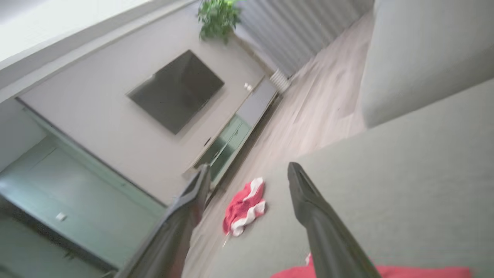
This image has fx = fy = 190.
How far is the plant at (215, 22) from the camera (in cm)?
318.2
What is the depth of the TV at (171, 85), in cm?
243.0
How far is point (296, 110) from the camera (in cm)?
221.5
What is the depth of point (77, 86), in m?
2.047
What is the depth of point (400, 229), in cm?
23.0
